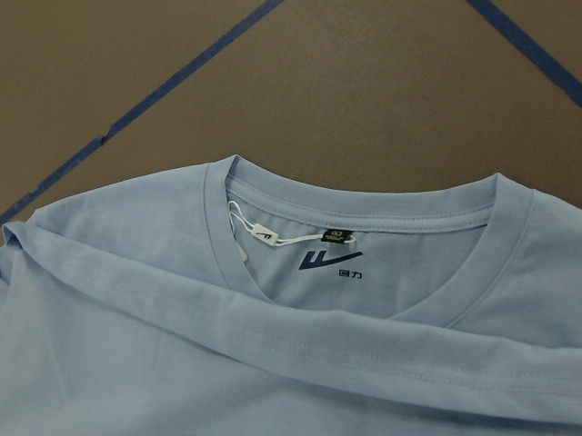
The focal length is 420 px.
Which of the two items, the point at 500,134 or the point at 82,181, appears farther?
the point at 82,181

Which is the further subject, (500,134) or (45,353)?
(45,353)

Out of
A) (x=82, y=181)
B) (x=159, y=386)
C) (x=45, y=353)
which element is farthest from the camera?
(x=82, y=181)

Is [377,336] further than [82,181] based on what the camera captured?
No

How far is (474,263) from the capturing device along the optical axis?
0.224 meters

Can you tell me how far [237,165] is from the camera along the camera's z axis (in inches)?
11.26

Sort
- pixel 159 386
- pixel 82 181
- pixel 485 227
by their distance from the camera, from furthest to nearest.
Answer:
pixel 82 181 > pixel 159 386 > pixel 485 227

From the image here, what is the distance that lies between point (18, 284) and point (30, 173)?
9.3 centimetres

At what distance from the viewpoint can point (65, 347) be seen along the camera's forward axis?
11.51 inches

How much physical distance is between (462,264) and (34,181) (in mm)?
330

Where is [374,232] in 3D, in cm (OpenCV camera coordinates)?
(4.8, 1.0, 24.6)

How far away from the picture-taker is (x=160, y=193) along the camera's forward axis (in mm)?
300

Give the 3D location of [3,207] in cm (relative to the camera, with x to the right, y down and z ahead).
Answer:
(-24.0, -0.8, 34.8)

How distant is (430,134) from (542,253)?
8.9cm

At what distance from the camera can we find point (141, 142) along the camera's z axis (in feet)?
1.043

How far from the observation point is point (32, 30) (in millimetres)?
394

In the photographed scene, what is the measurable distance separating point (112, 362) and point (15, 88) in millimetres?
273

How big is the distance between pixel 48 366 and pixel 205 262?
5.41 inches

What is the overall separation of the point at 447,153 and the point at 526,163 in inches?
1.60

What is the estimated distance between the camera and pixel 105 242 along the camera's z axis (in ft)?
0.998

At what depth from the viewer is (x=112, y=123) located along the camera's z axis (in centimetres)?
33.1

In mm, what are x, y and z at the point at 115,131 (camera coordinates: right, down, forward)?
(-138, -67, 328)

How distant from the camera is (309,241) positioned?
0.843ft
